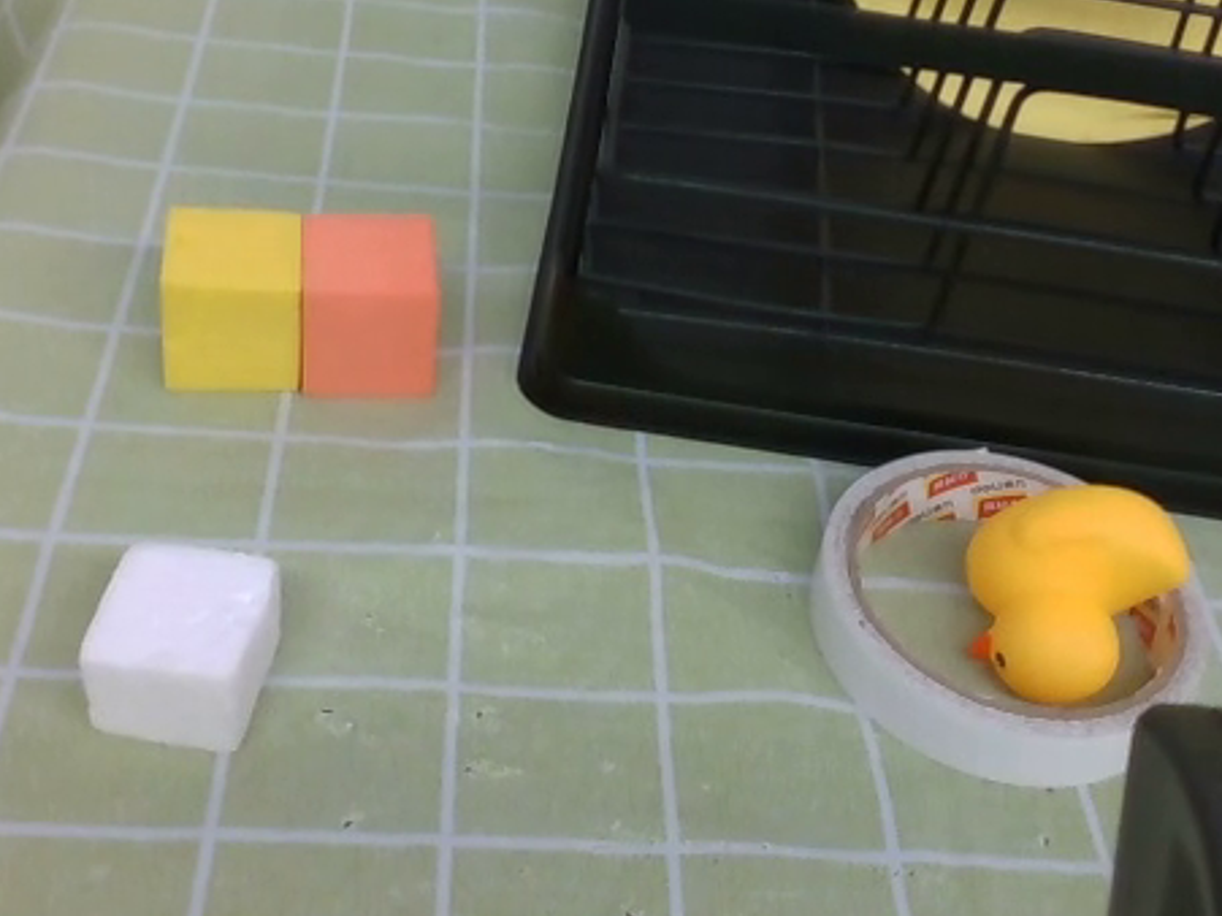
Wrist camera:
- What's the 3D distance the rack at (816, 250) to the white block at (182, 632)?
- around 0.238 m
